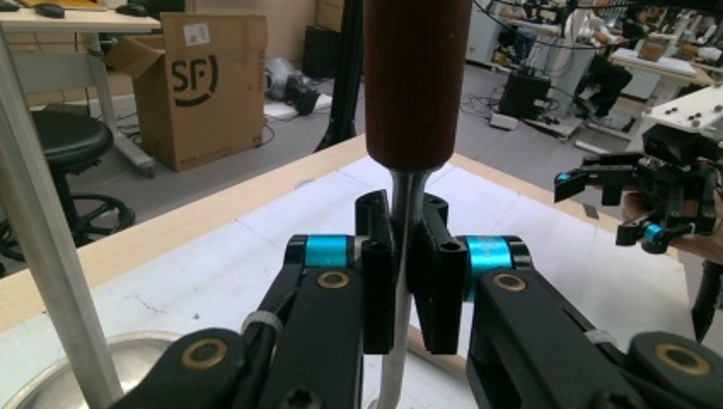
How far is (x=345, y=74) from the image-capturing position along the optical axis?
1473 millimetres

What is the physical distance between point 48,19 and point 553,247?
1525 mm

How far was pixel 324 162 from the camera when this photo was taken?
65.0 centimetres

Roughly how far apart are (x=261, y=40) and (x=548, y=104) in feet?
8.04

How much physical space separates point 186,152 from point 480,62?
4.54 m

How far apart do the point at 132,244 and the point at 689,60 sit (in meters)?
4.51

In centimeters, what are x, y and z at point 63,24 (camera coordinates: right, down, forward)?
(-93.1, -56.2, 114.9)

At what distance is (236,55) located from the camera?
5.477 ft

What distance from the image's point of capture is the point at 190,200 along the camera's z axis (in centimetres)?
154.7

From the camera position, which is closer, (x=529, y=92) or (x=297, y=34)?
(x=529, y=92)

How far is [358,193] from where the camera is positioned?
0.56 m

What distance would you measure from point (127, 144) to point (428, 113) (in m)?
1.98

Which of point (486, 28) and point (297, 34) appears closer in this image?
point (297, 34)

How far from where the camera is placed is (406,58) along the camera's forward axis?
7.4cm

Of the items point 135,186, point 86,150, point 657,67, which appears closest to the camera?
point 86,150

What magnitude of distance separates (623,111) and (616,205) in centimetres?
424.2

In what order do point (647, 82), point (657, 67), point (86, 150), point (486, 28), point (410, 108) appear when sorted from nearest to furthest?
point (410, 108)
point (86, 150)
point (657, 67)
point (647, 82)
point (486, 28)

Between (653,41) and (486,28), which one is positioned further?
(486,28)

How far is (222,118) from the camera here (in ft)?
5.81

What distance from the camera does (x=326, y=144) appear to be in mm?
1598

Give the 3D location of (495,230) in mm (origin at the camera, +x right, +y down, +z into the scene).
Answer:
(192, 39, 532)

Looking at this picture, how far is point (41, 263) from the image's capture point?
0.530ft

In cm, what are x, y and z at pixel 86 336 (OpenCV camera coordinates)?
(-14.5, 7.0, 19.3)
